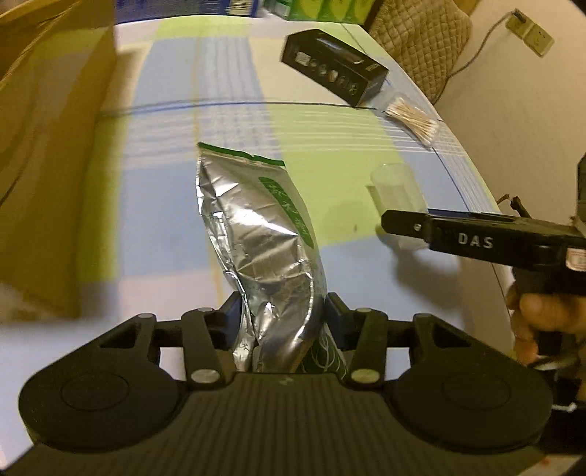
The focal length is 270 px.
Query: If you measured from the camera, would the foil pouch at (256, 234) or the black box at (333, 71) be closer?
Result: the foil pouch
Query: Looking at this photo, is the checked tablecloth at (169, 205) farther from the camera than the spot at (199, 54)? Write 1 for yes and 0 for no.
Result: 0
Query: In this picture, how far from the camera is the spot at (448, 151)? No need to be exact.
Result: 13 inches
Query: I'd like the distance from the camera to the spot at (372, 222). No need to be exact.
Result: 9 inches
